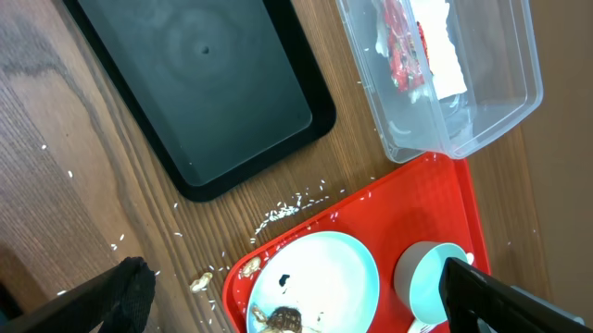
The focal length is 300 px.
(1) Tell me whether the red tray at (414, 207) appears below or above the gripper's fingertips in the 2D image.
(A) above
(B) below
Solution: A
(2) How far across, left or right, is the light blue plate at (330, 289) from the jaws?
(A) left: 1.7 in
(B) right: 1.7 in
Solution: B
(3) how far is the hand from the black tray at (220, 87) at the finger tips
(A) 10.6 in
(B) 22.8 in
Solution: A
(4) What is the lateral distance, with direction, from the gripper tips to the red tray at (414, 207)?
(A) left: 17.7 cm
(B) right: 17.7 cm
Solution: B
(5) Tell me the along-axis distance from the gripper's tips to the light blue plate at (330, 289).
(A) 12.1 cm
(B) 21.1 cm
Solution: B
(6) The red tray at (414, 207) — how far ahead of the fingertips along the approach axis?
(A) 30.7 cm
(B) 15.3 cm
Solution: A
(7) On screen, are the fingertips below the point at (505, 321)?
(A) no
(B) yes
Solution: A
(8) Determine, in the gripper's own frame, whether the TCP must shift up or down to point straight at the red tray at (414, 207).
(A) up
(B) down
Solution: B
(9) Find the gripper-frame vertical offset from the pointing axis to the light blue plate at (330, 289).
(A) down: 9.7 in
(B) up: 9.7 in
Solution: A
